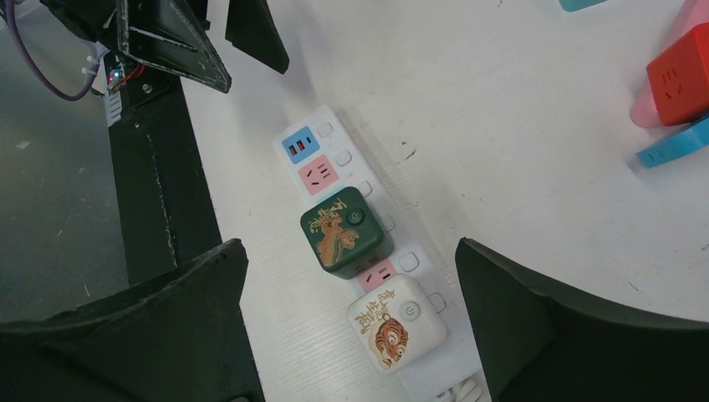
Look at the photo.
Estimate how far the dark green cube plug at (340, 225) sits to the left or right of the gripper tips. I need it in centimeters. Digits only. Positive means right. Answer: -1.1
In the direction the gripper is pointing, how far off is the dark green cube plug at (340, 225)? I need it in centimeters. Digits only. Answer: 8.8
